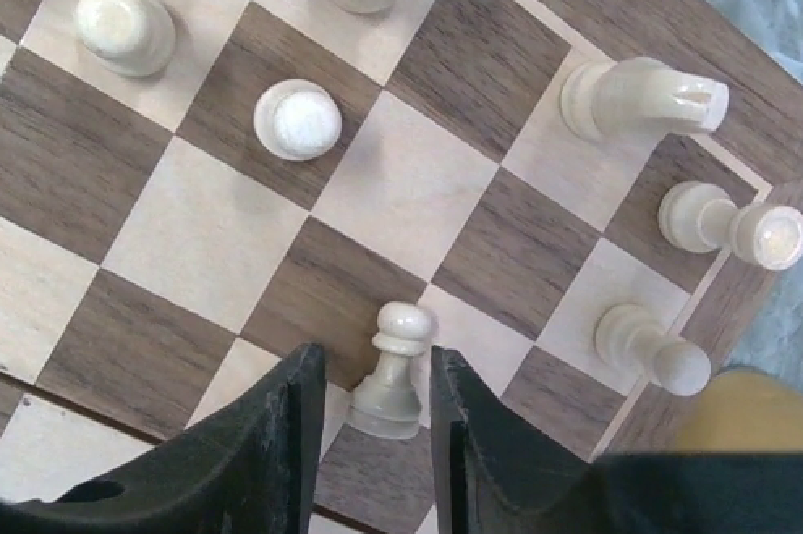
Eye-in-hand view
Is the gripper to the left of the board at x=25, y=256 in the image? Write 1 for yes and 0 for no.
0
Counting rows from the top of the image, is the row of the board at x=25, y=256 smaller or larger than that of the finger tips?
smaller
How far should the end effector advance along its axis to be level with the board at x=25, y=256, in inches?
0.3
